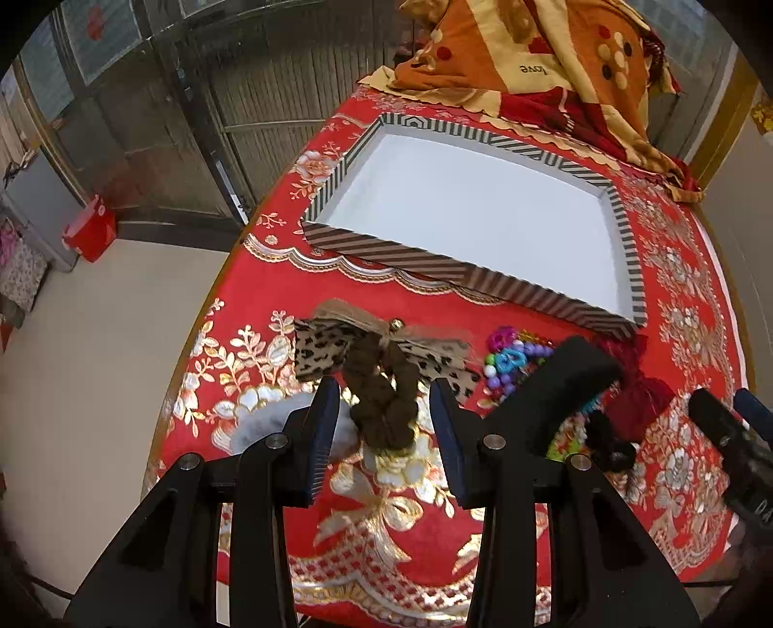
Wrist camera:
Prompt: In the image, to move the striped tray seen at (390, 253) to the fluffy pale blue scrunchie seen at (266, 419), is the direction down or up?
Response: Down.

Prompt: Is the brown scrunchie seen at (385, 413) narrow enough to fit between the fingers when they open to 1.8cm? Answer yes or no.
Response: No.

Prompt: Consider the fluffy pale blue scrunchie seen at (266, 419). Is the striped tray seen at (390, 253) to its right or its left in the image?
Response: Right.

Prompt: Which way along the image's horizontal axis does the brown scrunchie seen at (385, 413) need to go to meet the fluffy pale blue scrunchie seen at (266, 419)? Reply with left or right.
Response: Left.

